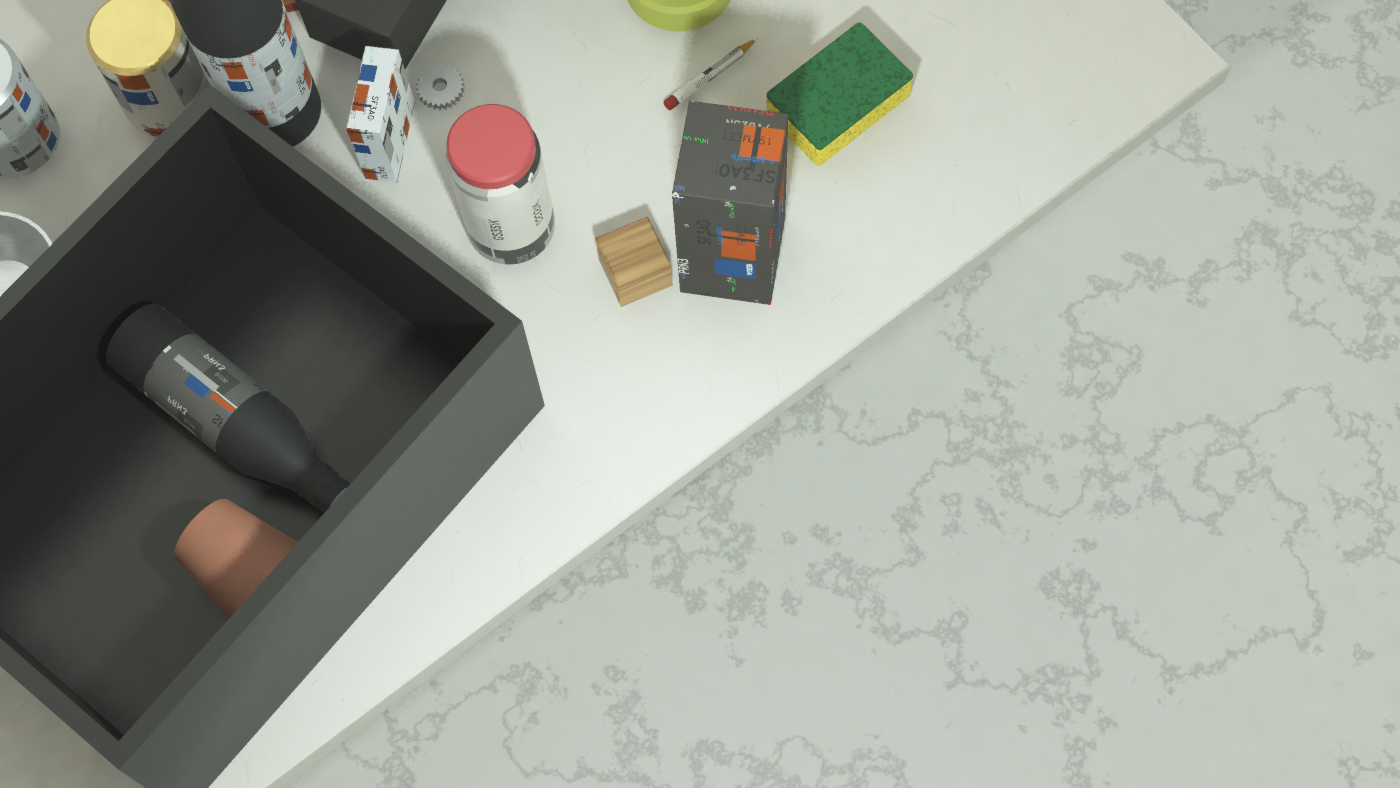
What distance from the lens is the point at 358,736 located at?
2.228m

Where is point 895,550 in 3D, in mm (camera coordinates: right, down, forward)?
(211, 169, 2286)

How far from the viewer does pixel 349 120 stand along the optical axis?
5.314 feet

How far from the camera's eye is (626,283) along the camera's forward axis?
5.302ft

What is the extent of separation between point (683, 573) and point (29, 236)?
86.3 cm

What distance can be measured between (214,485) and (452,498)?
0.186 metres

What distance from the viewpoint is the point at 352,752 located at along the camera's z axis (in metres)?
2.222

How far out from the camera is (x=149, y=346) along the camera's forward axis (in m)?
1.584

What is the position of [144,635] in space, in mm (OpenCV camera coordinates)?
(-412, 179, 1567)

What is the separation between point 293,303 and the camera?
165.8 cm

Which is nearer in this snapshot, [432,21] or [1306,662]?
[432,21]

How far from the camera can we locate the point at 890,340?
2.372 m

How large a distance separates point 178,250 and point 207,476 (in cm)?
17.5

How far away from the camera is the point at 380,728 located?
7.319 ft

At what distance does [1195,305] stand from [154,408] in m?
1.236

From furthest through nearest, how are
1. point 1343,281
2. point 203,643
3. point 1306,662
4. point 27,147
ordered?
1. point 1343,281
2. point 1306,662
3. point 27,147
4. point 203,643

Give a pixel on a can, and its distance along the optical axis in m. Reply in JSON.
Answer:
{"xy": [145, 61], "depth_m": 1.616}

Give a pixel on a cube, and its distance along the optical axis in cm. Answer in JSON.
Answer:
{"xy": [634, 261], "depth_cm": 161.9}

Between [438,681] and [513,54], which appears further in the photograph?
[438,681]
